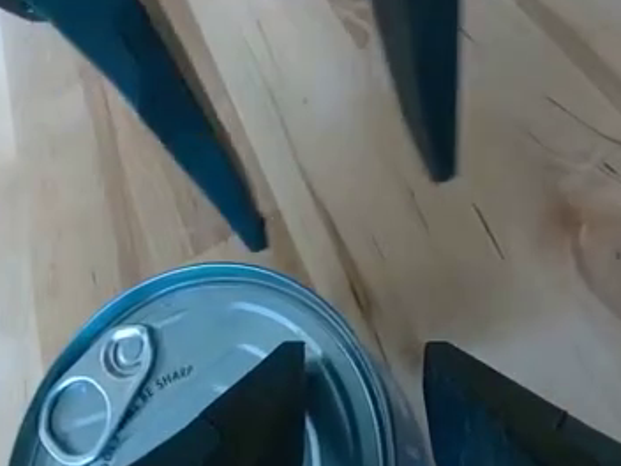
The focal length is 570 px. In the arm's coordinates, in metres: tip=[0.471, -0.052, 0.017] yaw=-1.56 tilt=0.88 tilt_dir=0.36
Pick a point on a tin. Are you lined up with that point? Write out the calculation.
Tin: at (219, 309)
Going straight down, the gripper lands at: (372, 371)
Gap right in the image ≈ -0.031 m
Gap up in the image ≈ 0.016 m
Image right, in the arm's axes = (cos(yaw), sin(yaw)) = (cos(-1.56), sin(-1.56)) = (0.011, -1.000)
Image up, in the arm's axes = (-sin(yaw), cos(yaw)) = (1.000, 0.011)
Move = gap right * image right + gap up * image up = -0.031 * (0.011, -1.000) + 0.016 * (1.000, 0.011) = (0.016, 0.031) m
New position = tip + move = (0.471, -0.052) + (0.016, 0.031) = (0.487, -0.021) m
Length of the move = sqrt(0.016^2 + 0.031^2) = 0.035 m
Lined up (within 0.02 m)? 0.035 >= 0.02, so no
